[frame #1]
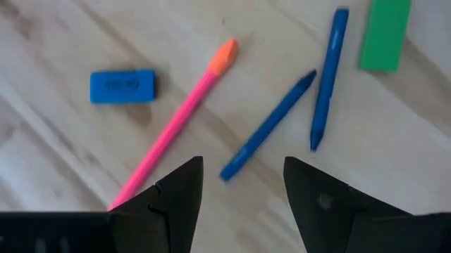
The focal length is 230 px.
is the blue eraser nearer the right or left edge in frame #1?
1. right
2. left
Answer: 2
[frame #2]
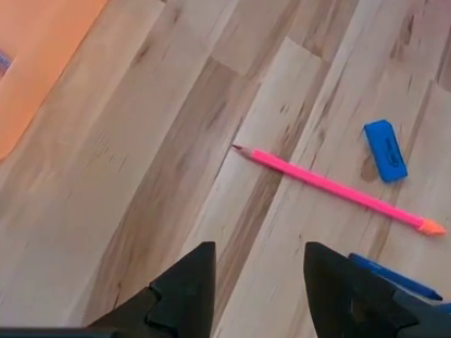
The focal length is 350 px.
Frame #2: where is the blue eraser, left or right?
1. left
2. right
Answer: 2
